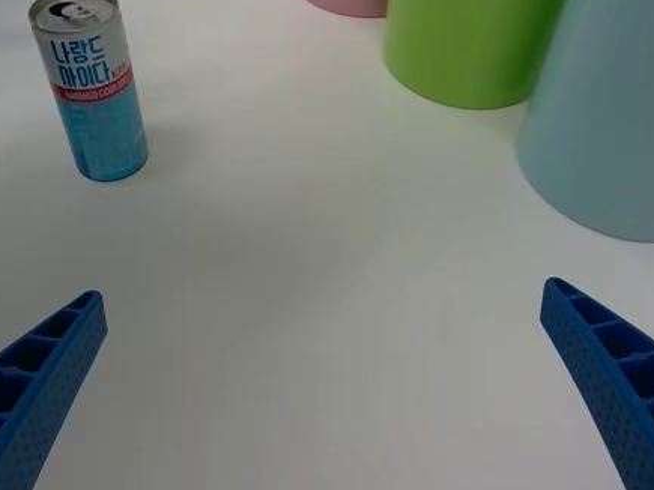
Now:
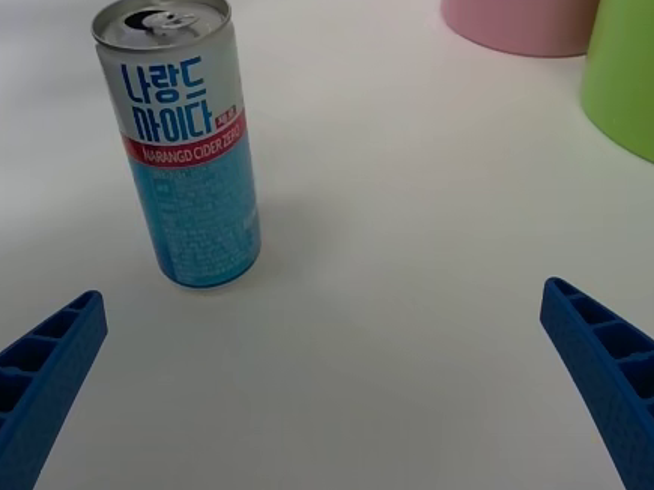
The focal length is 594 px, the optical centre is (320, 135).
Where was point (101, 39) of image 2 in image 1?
[35, 23]
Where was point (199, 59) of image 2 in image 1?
[99, 36]
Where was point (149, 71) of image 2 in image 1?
[69, 44]
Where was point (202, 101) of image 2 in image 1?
[102, 61]
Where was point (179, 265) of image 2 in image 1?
[92, 166]
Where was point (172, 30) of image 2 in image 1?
[81, 18]
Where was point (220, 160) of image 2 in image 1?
[116, 97]
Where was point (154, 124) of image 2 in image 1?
[72, 76]
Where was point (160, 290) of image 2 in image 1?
[79, 185]
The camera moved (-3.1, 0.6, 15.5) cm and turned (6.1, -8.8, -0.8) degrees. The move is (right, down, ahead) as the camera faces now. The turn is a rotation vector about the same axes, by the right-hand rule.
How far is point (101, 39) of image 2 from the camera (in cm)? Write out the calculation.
Match in image 1: (35, 23)
Lens distortion: small
Corrected for the turn = (35, 23) rotated by (-6.1, 8.8, 0.8) degrees = (144, 89)
Disparity in y = 89 - 39 = 50 px
Pixels from centre = 89 - 135 = -46 px
Depth = (focal length * move down - pixels from centre * move ahead) / disparity = (594 * 0.6 - (-46) * 15.5) / 50 = (356.4 - (-713)) / 50 = 1069.4 / 50 = 21.4 cm
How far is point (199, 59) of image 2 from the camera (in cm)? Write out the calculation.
Match in image 1: (99, 36)
Lens distortion: small
Corrected for the turn = (99, 36) rotated by (-6.1, 8.8, 0.8) degrees = (201, 101)
Disparity in y = 101 - 59 = 42 px
Pixels from centre = 101 - 135 = -34 px
Depth = (focal length * move down - pixels from centre * move ahead) / disparity = (594 * 0.6 - (-34) * 15.5) / 42 = (356.4 - (-527)) / 42 = 883.4 / 42 = 21.0 cm
